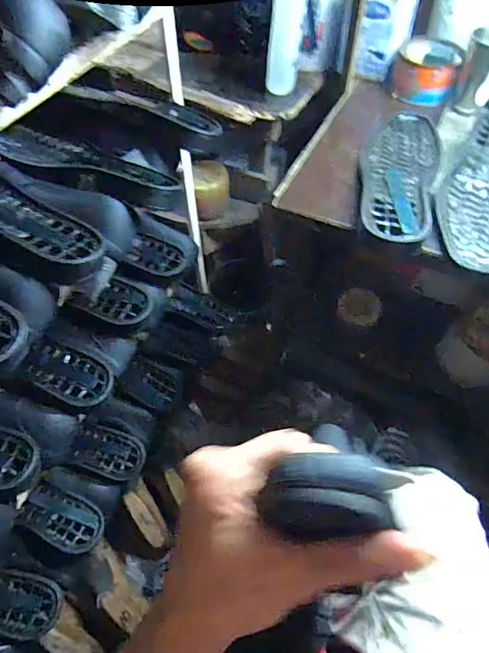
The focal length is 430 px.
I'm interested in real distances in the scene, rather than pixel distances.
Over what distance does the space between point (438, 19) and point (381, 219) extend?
49.5 centimetres

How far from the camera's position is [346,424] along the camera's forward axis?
0.997m

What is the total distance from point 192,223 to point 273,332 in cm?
34.7

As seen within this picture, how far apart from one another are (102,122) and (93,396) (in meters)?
0.426

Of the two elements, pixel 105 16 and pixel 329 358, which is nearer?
pixel 105 16

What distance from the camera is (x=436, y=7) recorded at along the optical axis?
739 mm

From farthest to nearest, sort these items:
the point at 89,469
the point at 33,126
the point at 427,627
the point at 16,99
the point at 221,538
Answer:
the point at 89,469
the point at 33,126
the point at 427,627
the point at 16,99
the point at 221,538

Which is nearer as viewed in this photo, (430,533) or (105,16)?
(105,16)

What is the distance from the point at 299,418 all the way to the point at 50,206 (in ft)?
2.382

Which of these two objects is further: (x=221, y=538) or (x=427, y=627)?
(x=427, y=627)

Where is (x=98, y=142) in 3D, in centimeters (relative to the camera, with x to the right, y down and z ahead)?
(-22.6, -28.6, 67.6)

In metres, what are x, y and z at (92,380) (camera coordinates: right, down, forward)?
(-0.219, 0.078, 0.625)

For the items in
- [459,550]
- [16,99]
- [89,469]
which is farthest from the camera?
[89,469]

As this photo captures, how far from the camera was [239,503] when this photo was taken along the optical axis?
221mm

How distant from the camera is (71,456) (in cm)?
76.5

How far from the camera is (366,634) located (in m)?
0.450

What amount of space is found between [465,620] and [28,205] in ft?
2.112

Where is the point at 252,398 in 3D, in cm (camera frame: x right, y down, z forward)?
(2.1, 17.5, 105.2)

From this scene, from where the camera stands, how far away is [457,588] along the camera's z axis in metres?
0.443

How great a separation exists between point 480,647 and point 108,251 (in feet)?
1.847

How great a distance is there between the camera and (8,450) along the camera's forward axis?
55.4 cm

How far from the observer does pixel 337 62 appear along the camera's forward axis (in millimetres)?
767

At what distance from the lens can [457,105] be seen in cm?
68.6
